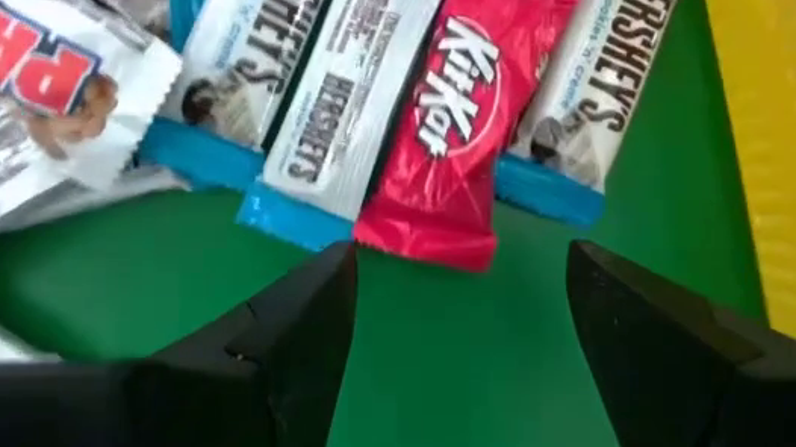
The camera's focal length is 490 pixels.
If you use the red KitKat at 451,114 as a reference, is the yellow basket at 792,108 on the left or the right in the photo?
A) right B) left

A

Is the gripper's fingertip position past the red KitKat at 451,114 after moving 6 cm forward?
A) No B) Yes

B

